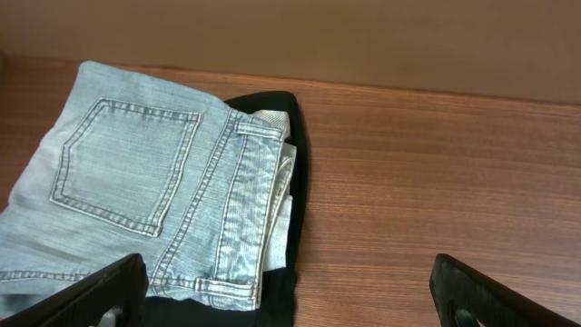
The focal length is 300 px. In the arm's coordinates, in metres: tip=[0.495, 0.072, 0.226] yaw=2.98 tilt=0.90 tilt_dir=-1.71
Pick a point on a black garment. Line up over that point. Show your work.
Black garment: at (168, 312)
Going straight down, the gripper lands at: (295, 293)
Offset right in the picture ~ -0.119 m
Offset up in the picture ~ -0.018 m
Picture right, in the arm's axes = (cos(yaw), sin(yaw)) = (cos(2.98), sin(2.98)) = (-0.987, 0.161)
Picture up, in the arm's axes = (-sin(yaw), cos(yaw)) = (-0.161, -0.987)
Move = offset right * picture right + offset up * picture up = -0.119 * (-0.987, 0.161) + (-0.018) * (-0.161, -0.987) = (0.120, -0.001) m
Target = tip + move = (0.495, 0.072) + (0.120, -0.001) = (0.615, 0.071) m
Distance to move = sqrt(0.120**2 + (-0.001)**2) = 0.120 m
Already lined up (within 0.02 m)? 0.120 >= 0.02, so no
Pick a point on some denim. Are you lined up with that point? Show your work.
Denim: at (154, 180)
Going straight down, the gripper lands at: (295, 293)
Offset right in the picture ~ -0.133 m
Offset up in the picture ~ 0.096 m
Picture right, in the arm's axes = (cos(yaw), sin(yaw)) = (cos(2.98), sin(2.98)) = (-0.987, 0.161)
Picture up, in the arm's axes = (-sin(yaw), cos(yaw)) = (-0.161, -0.987)
Move = offset right * picture right + offset up * picture up = -0.133 * (-0.987, 0.161) + 0.096 * (-0.161, -0.987) = (0.116, -0.116) m
Target = tip + move = (0.495, 0.072) + (0.116, -0.116) = (0.611, -0.044) m
Distance to move = sqrt(0.116**2 + (-0.116)**2) = 0.164 m
Lined up (within 0.02 m)? 0.164 >= 0.02, so no
